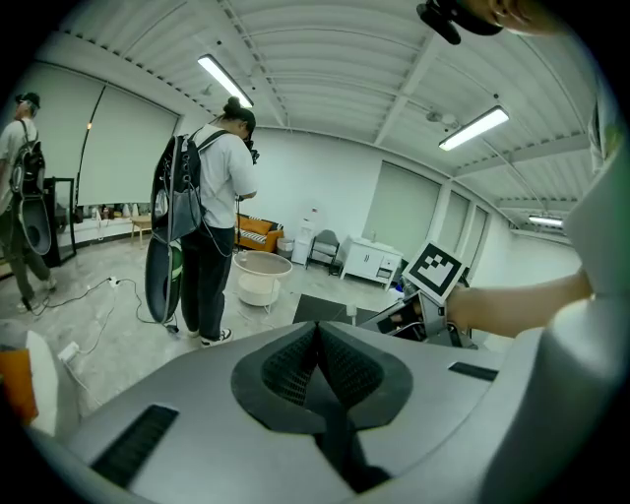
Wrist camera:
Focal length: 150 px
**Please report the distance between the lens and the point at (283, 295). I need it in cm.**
Around 182.3 cm.

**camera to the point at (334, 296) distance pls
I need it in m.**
Around 2.138 m.

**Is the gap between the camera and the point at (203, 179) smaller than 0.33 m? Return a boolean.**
False

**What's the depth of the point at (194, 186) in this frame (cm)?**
Around 50.6 cm.

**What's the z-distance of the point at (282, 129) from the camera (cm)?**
Around 277.4 cm.

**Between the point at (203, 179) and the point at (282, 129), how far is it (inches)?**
Around 130.0 in.

